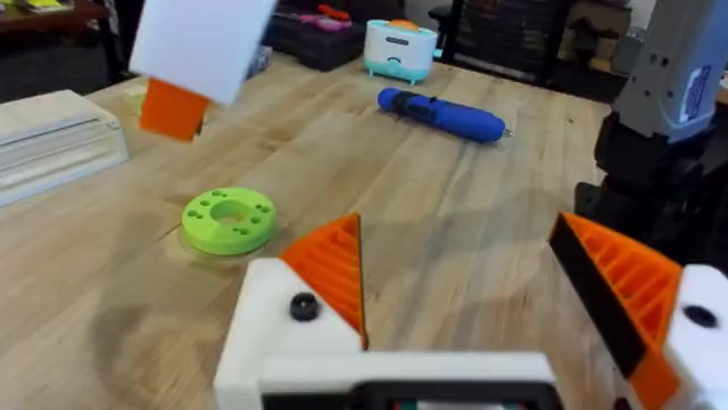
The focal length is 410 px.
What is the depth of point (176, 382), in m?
0.287
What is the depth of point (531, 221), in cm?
49.0
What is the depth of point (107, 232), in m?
0.393
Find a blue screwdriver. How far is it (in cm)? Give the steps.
Position in the image: (466, 121)
Endpoints: (380, 93), (503, 134)
Span in pixels = sqrt((503 - 380)^2 + (134 - 93)^2) = 130 px
Actual span: about 20.5 cm
Distance = focal length * actual span / span in pixels = 410 * 20.5 / 130 = 64.7 cm
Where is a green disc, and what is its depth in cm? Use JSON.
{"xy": [229, 216], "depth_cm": 42.8}
